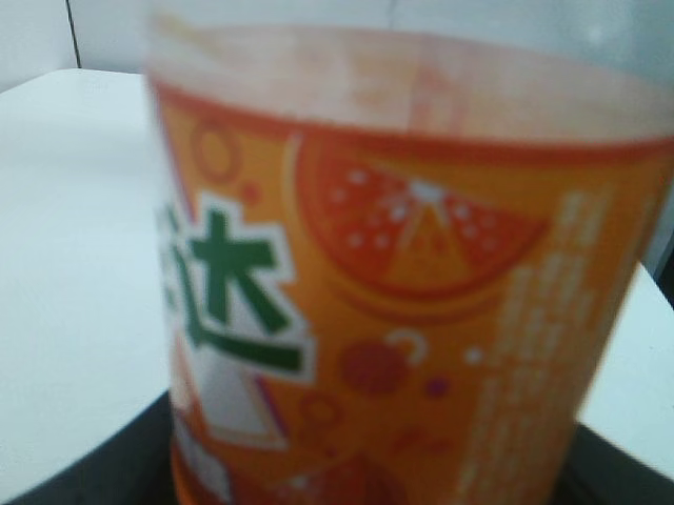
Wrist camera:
Give the range difference of point x=136, y=236 relative to point x=647, y=409. Give it in cm. -> 10.6 cm
Give the range difference of point x=85, y=112 relative to point x=106, y=189. Give it in cm. -> 13.6 cm
Give the range difference of point x=104, y=215 relative to point x=78, y=295. Give it in cm. -> 7.6 cm
